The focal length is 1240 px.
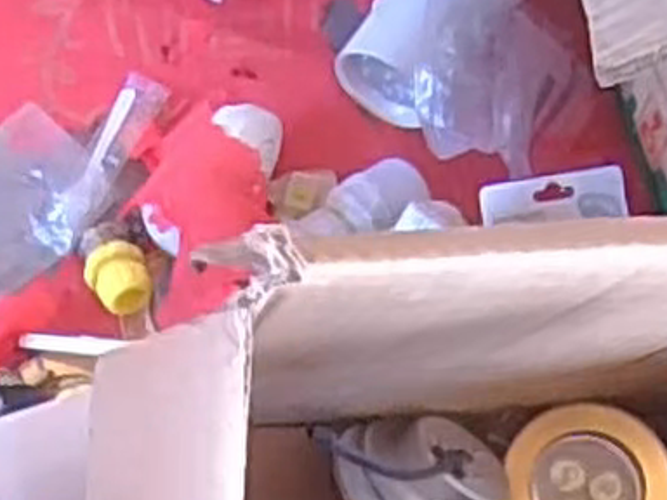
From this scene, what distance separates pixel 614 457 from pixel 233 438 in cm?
35.2

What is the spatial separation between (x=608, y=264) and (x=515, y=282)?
1.11 inches

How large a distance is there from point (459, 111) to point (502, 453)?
0.233 metres

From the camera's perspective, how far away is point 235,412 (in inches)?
12.48

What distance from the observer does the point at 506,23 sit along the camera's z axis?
31.01 inches

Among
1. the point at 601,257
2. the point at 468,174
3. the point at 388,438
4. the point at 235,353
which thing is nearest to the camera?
the point at 235,353

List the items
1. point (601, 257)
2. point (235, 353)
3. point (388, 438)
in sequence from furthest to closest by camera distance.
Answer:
1. point (388, 438)
2. point (601, 257)
3. point (235, 353)

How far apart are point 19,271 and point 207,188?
15.4cm

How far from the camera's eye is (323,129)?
0.833m

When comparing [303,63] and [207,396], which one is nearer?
[207,396]

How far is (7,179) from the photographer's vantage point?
79.3 cm

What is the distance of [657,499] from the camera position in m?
0.614

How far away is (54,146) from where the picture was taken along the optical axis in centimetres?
79.8

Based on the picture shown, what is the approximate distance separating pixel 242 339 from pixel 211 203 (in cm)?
39.8

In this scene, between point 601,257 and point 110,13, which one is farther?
point 110,13

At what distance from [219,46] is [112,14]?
0.079 m

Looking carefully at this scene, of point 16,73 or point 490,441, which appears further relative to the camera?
point 16,73

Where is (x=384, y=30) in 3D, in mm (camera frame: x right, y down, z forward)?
(32, -139, 795)

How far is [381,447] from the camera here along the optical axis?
0.615 m

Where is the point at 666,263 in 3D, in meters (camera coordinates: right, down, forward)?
(0.098, 0.004, 0.372)

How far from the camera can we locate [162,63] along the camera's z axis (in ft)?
2.760

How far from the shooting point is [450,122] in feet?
2.542

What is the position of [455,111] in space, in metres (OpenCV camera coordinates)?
(0.075, -0.085, 0.775)
